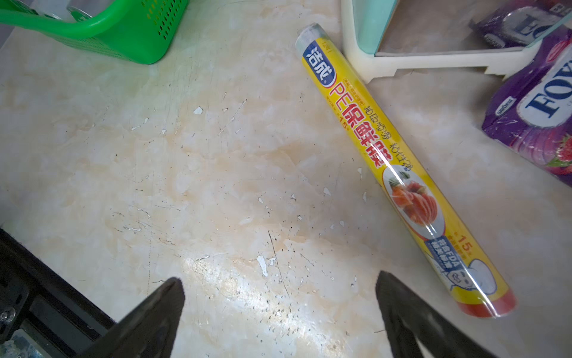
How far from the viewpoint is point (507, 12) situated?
201 millimetres

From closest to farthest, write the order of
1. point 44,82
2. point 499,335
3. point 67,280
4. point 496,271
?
point 496,271, point 499,335, point 67,280, point 44,82

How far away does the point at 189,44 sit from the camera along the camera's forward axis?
302 mm

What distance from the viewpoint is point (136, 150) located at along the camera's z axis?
0.28 metres

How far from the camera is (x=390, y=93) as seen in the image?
239 millimetres

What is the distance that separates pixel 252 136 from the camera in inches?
10.12

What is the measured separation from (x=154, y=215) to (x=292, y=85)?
0.782ft

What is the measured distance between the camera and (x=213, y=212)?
0.25 metres

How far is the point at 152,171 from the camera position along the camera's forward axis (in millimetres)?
270

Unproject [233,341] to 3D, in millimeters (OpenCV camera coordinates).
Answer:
(-48, 169, 214)

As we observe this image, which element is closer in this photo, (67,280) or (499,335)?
(499,335)

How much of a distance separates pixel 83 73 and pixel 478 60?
531 millimetres

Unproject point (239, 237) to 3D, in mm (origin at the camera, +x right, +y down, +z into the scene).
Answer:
(-47, 71, 235)

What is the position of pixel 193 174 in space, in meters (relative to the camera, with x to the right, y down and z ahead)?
(-0.111, 0.004, 0.260)

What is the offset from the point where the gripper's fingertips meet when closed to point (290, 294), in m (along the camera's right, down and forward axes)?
(0.012, 0.071, 0.119)

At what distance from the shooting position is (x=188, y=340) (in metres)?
0.22

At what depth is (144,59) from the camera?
284mm

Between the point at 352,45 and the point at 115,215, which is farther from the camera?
the point at 115,215

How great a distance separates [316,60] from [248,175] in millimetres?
146

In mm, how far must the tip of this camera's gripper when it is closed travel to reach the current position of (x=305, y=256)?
132

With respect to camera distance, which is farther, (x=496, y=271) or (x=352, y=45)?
(x=352, y=45)

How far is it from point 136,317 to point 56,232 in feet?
1.08

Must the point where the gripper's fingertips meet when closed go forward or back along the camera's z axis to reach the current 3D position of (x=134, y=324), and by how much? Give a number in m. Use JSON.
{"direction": "back", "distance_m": 0.027}

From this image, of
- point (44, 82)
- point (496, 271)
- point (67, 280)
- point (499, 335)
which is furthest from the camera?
point (44, 82)

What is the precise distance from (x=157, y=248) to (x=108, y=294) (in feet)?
0.26

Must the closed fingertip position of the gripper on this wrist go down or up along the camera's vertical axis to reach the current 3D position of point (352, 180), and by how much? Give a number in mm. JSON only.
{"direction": "up", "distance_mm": 42}

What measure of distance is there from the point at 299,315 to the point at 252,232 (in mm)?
94
